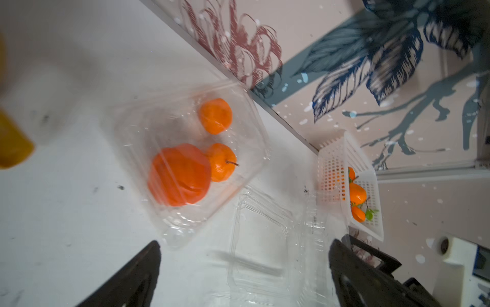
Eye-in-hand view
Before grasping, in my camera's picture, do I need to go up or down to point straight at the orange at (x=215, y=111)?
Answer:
Up.
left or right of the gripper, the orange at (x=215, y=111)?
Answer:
Left.
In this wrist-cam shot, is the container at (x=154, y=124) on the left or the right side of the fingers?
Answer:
Left.
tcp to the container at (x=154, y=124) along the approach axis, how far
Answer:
7.0 in.
